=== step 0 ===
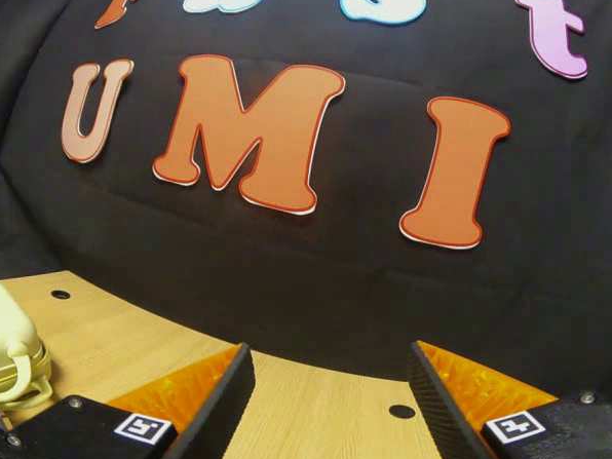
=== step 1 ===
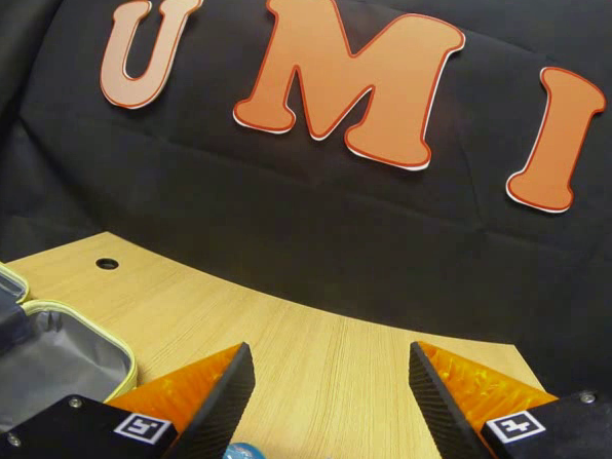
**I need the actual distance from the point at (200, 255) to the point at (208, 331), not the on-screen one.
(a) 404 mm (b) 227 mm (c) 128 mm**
b

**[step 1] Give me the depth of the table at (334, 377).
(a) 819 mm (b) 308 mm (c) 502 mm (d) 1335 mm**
c

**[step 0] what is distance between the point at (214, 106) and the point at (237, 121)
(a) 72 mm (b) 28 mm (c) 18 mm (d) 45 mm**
a

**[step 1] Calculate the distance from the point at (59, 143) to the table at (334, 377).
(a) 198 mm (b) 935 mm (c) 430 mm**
b

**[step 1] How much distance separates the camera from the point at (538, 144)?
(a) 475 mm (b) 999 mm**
a

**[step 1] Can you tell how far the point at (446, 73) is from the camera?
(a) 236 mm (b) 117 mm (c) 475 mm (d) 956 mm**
c

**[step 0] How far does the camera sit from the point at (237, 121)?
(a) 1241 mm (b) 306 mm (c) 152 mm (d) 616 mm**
d

